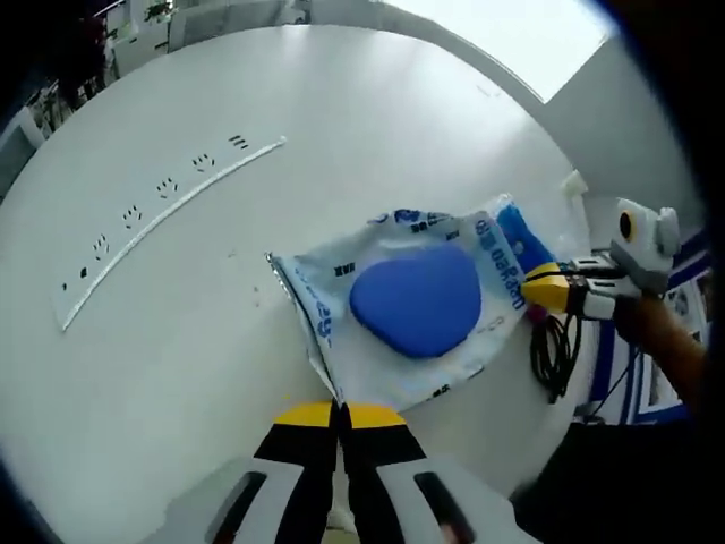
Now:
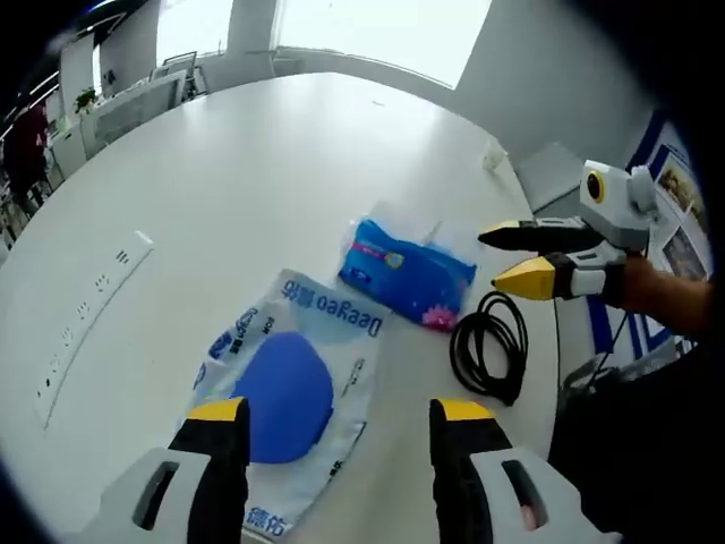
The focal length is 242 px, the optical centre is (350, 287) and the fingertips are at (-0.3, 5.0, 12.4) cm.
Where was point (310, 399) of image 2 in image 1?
[453, 318]
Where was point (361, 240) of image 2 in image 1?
[500, 219]
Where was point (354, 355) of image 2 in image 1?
[499, 310]
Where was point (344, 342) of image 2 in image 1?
[497, 296]
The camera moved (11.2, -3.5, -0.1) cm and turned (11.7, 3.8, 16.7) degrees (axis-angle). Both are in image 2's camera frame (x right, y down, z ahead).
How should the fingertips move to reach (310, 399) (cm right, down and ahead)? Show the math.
Match in image 1: (453, 318)
Lens distortion: too large to triangulate
Depth ≈ 17.1 cm
Right of the camera ≈ -3.1 cm
Down from the camera ≈ 8.6 cm
From the fingertips = (right, down, depth) − fingertips = (-3.1, 8.6, 17.1) − (-0.3, 5.0, 12.4) = (-2.8, 3.6, 4.7) cm
Between the fingers? no
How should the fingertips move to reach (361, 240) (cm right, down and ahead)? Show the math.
Match in image 1: (500, 219)
Lens distortion: too large to triangulate
Depth ≈ 24.6 cm
Right of the camera = (x − centre x) × depth ÷ focal length = (361 − 350) × 24.6 ÷ 242 = 1.1 cm
Down from the camera = (y − centre y) × depth ÷ focal length = (240 − 287) × 24.6 ÷ 242 = -4.8 cm
From the fingertips = (right, down, depth) − fingertips = (1.1, -4.8, 24.6) − (-0.3, 5.0, 12.4) = (1.4, -9.8, 12.2) cm
Between the fingers? no
